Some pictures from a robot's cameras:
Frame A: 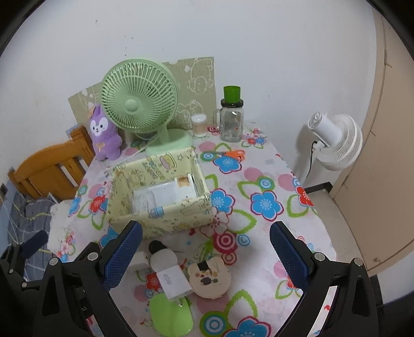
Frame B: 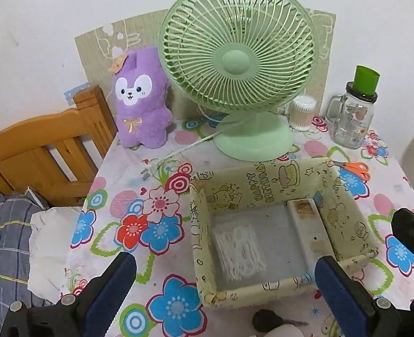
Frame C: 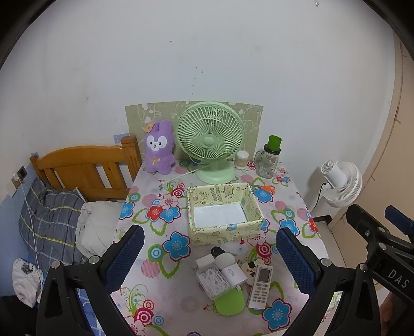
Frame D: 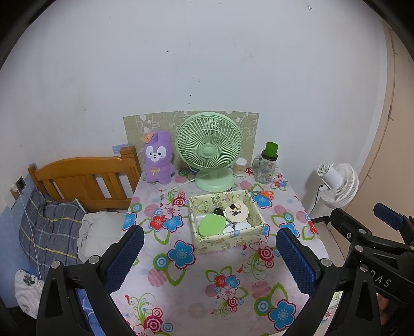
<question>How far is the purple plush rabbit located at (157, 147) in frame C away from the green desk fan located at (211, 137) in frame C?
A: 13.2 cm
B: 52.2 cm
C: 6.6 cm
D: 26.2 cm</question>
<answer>D</answer>
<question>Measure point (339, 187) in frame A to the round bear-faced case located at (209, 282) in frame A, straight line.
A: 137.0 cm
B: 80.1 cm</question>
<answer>A</answer>
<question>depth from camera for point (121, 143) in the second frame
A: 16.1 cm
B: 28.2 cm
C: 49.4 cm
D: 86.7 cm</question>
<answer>C</answer>
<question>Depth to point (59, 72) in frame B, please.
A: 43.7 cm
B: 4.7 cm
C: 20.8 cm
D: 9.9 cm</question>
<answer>A</answer>
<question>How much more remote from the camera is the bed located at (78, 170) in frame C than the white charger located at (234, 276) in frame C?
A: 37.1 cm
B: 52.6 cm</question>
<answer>A</answer>
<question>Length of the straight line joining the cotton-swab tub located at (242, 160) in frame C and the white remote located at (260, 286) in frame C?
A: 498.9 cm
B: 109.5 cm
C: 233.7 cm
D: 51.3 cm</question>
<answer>D</answer>
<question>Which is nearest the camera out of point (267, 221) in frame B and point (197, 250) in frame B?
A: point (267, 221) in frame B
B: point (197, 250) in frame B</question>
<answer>B</answer>
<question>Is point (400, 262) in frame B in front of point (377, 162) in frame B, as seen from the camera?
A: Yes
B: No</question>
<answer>A</answer>
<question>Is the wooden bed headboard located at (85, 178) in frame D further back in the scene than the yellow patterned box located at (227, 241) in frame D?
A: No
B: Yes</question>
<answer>B</answer>
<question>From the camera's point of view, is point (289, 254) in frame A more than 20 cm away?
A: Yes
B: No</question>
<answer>B</answer>
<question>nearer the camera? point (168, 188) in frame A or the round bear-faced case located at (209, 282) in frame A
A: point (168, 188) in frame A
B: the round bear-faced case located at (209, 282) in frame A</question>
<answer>B</answer>
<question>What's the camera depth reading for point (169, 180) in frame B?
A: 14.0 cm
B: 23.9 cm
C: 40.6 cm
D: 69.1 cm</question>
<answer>C</answer>
